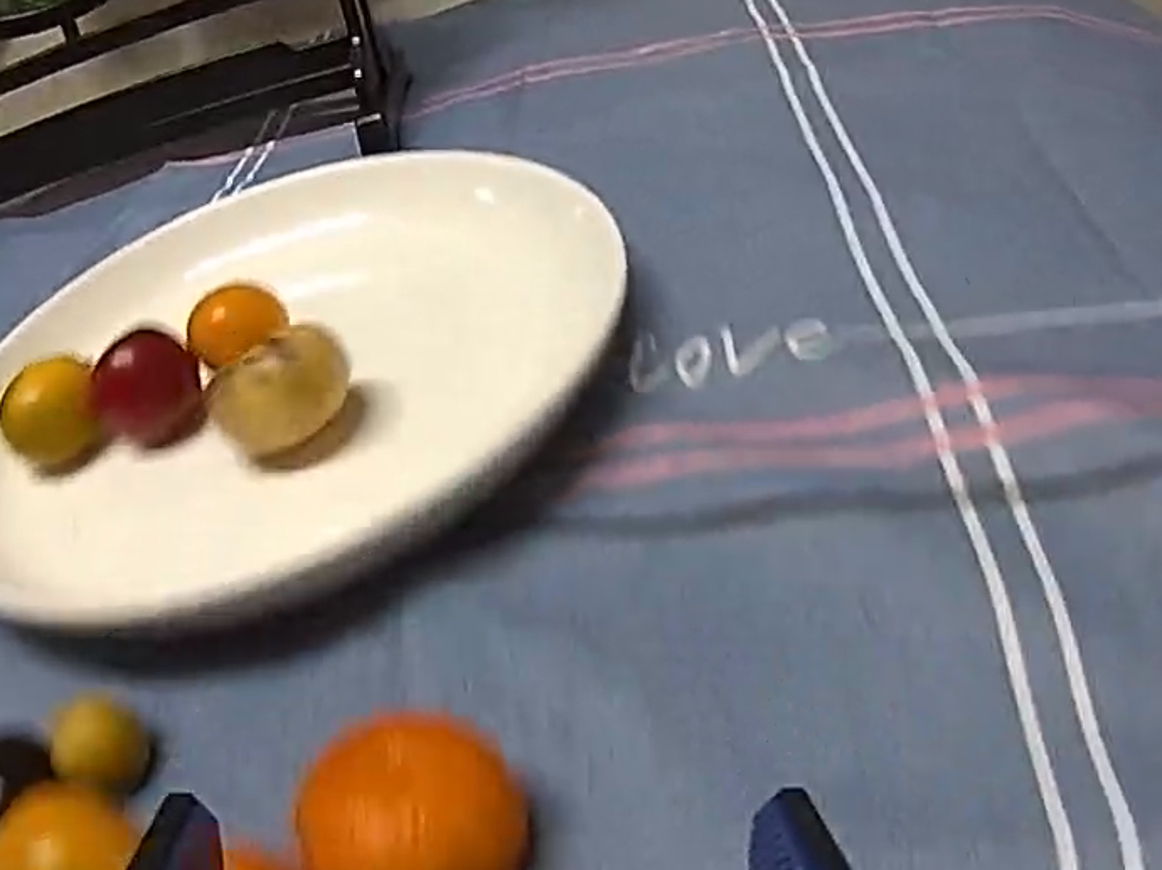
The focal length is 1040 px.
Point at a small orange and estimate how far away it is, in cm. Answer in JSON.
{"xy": [416, 820], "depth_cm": 18.3}
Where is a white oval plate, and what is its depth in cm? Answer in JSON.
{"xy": [472, 281], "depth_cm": 36.2}
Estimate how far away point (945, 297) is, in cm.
29.3
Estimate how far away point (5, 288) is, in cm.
51.1
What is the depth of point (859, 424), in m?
0.265
